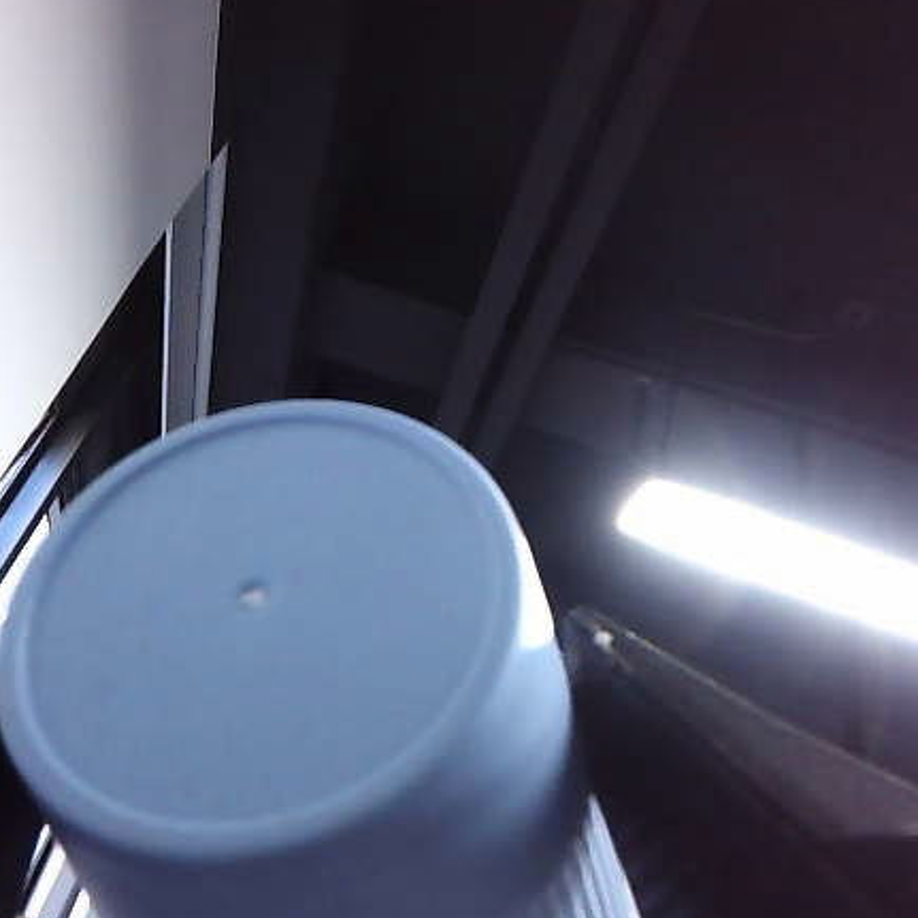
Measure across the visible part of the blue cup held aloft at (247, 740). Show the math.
True size ≈ 5.3 cm
Edge pixels: (38, 802), (559, 649)
Size in the image = √((559 − 38)² + (802 − 649)²) = 543 px
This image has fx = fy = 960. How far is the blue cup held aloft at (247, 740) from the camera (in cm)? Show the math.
Depth = focal length × true size / size in the image = 960 × 5.3 / 543 = 9.4 cm
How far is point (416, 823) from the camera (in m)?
0.085
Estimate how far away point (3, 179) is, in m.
1.192
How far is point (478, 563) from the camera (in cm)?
9.9
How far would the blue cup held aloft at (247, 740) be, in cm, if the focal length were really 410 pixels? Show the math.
Depth = focal length × true size / size in the image = 410 × 5.3 / 543 = 4.0 cm
